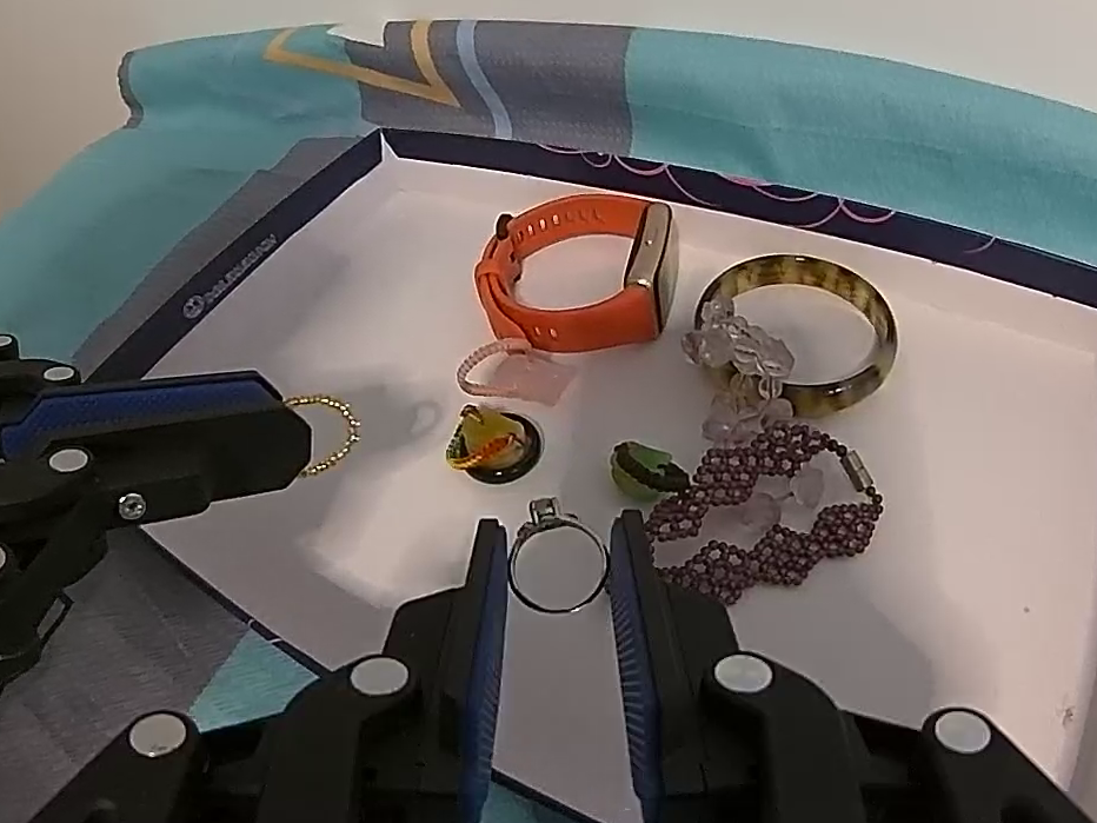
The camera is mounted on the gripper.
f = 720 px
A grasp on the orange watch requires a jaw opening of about 2.4in.
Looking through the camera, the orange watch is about 8.1in away.
